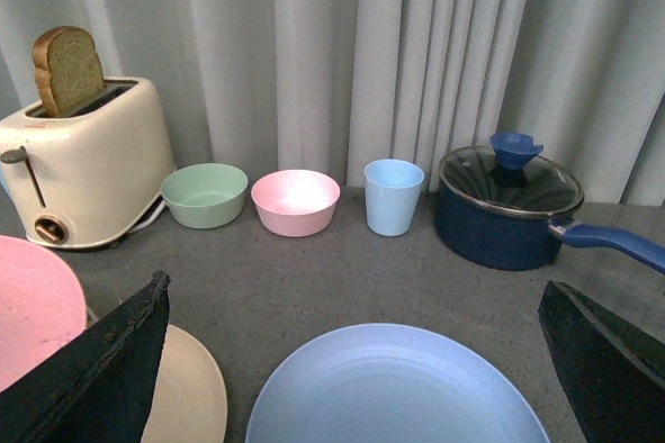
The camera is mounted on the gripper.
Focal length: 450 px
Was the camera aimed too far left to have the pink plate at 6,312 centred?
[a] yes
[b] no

b

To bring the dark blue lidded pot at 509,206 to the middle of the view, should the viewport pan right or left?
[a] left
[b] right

b

